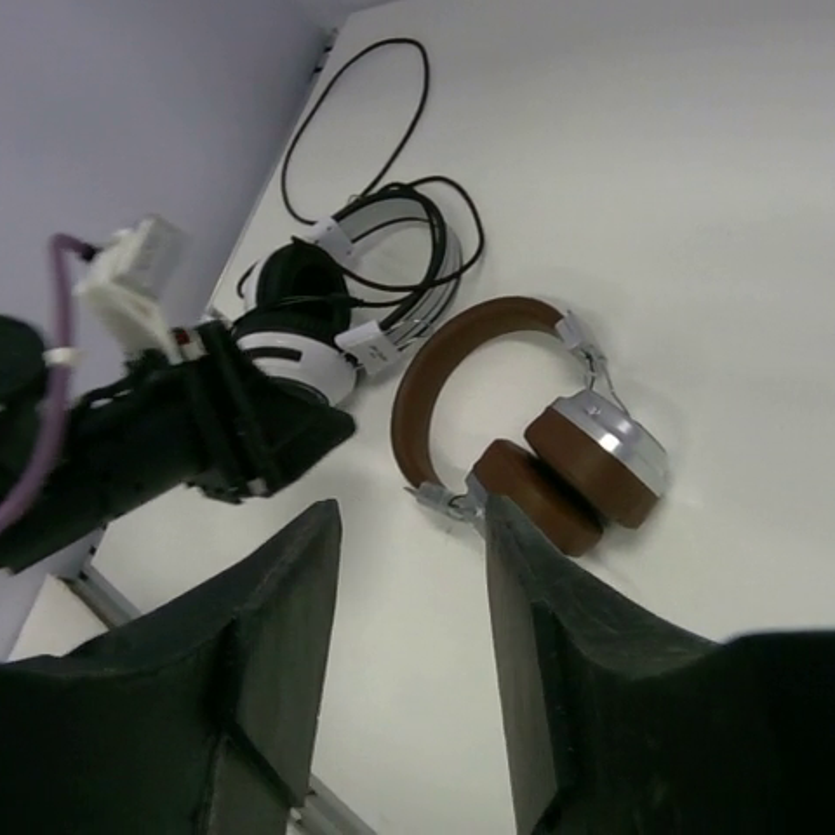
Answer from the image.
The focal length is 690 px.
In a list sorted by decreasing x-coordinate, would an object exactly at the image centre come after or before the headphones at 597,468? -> After.
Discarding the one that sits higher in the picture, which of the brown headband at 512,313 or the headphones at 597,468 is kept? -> The headphones.
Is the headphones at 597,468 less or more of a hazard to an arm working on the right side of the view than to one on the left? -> More.
